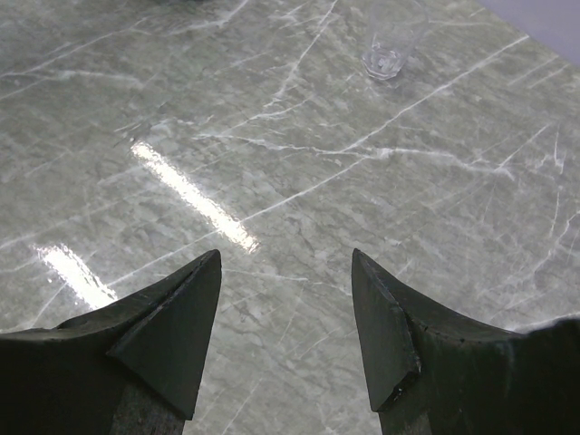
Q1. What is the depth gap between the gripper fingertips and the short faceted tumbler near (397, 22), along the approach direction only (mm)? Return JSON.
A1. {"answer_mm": 410}

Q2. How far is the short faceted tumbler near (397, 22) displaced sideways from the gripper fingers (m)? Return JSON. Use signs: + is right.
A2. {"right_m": 0.133}

